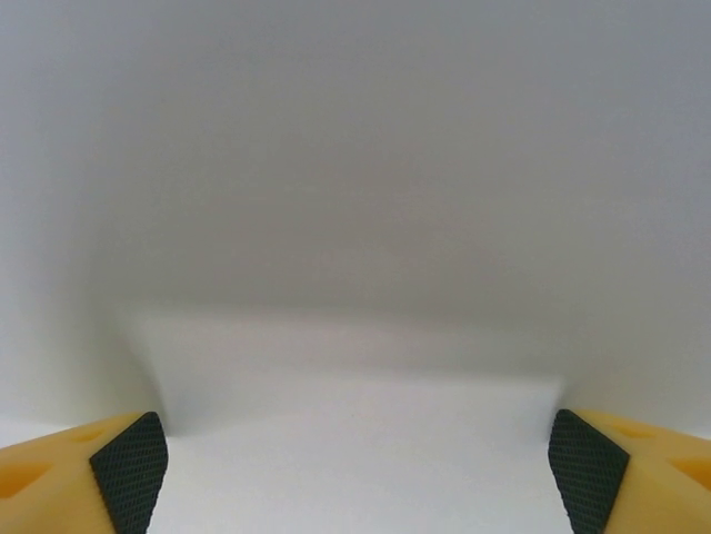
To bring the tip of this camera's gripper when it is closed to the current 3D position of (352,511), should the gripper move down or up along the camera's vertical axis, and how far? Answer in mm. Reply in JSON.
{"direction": "down", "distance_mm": 25}

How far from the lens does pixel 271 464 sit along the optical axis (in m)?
0.102

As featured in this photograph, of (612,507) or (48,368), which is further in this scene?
(48,368)

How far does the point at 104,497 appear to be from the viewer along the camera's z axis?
7.3cm

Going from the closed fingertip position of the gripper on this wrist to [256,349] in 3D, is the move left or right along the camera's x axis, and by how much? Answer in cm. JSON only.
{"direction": "left", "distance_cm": 2.1}

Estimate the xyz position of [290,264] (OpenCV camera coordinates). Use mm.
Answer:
(-11, -1, 81)

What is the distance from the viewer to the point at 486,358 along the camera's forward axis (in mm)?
89

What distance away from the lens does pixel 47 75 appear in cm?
6.9

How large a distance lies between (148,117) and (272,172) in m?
0.022

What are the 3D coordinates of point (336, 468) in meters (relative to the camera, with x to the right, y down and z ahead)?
(-0.003, 0.047, 0.102)

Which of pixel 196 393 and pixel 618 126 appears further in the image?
pixel 196 393

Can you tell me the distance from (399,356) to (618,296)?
4.3 cm

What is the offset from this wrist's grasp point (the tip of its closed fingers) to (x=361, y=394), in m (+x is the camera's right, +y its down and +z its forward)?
(0.001, -0.008, 0.000)

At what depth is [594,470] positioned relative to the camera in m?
0.077

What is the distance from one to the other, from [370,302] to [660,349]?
0.060 meters

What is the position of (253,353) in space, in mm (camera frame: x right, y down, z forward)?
(-20, 17, 90)

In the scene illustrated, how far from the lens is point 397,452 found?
100 millimetres

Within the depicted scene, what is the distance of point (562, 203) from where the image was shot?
0.075 meters

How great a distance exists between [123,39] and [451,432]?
0.317 ft

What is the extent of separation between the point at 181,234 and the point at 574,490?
9.0 cm

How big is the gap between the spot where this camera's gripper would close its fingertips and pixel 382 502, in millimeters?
27

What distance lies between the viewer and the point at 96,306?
0.086 m

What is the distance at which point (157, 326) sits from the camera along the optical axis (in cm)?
8.7

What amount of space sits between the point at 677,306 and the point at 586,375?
21 millimetres

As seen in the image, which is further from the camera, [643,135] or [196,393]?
[196,393]
